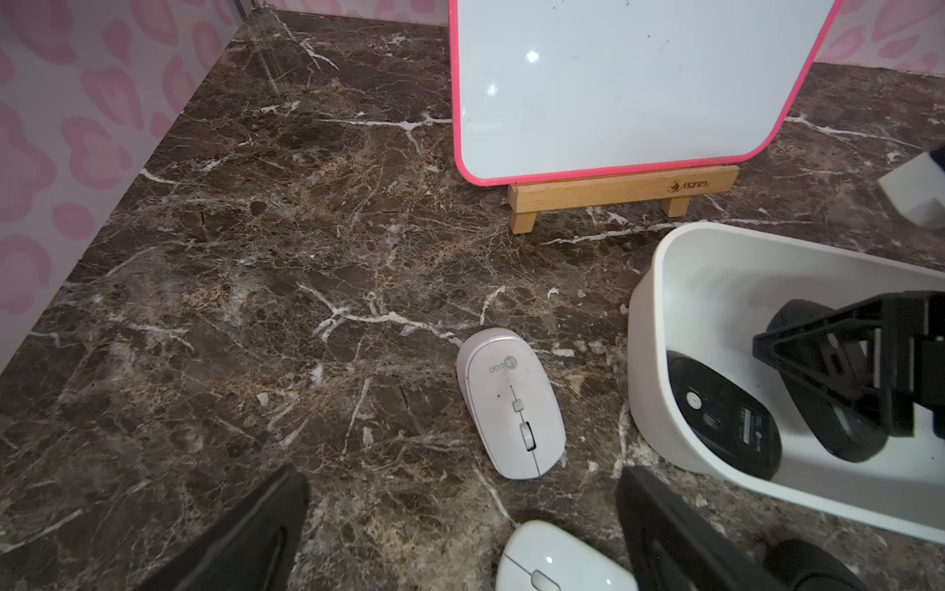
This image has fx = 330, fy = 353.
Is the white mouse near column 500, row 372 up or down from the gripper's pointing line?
It's down in the gripper's frame.
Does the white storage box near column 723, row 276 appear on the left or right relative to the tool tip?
Hmm, right.
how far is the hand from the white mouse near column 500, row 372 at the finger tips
I'd put it at 13 cm.
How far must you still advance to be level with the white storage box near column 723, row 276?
Approx. 18 cm.
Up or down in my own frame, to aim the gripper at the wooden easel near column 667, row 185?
It's up in the gripper's frame.
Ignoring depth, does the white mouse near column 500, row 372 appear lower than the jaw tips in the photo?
No.
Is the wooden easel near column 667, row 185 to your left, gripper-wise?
no
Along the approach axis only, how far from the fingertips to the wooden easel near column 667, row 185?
The wooden easel near column 667, row 185: 22 cm.
